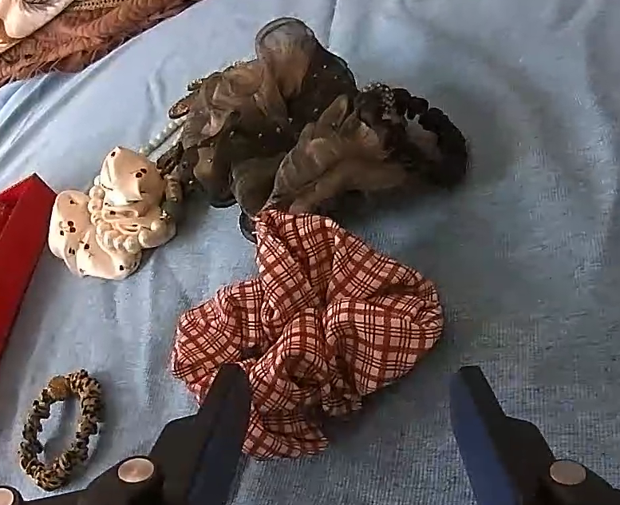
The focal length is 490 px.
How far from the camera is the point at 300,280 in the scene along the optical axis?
151 millimetres

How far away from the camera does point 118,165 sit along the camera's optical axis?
0.804ft

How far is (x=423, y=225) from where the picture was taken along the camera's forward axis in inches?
7.12

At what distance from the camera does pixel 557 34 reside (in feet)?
0.658

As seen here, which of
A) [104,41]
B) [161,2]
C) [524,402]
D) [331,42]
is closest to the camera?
[524,402]

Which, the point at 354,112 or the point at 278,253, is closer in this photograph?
the point at 278,253

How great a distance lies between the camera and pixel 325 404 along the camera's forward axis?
0.147 m

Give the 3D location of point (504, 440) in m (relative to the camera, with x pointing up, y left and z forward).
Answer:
(-0.035, -0.036, 0.081)

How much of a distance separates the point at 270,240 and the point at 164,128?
0.707ft

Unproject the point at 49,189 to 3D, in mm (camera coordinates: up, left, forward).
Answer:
(49, 208, 348)

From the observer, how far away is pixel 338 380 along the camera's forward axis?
0.142 m

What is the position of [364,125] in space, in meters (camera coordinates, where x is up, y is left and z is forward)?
(0.046, -0.019, 0.172)

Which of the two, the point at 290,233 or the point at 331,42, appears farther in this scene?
the point at 331,42

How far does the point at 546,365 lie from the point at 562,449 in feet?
0.086

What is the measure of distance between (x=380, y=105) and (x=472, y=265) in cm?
6.7

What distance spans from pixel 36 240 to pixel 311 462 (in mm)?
285

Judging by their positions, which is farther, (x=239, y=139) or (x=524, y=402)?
(x=239, y=139)

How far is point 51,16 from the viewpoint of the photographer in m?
0.534

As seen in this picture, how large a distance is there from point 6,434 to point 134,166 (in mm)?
174

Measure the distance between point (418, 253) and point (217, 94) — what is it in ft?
0.357

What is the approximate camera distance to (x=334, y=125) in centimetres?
17.6

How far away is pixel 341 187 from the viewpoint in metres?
0.175

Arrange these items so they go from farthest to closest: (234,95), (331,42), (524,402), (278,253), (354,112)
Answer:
(331,42), (234,95), (354,112), (278,253), (524,402)
